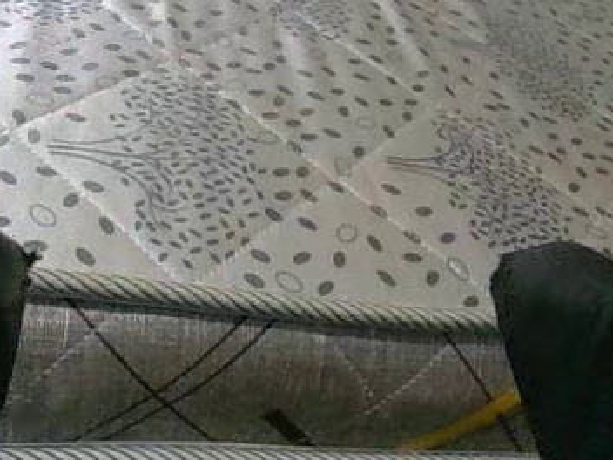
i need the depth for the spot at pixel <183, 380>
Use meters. 0.264 m
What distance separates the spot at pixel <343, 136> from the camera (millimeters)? 359 mm
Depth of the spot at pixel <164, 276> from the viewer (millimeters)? 263 mm
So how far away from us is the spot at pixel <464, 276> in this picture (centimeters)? 32.1 cm
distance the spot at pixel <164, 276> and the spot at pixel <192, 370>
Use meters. 0.037 m
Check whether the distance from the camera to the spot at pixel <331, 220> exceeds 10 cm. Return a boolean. true
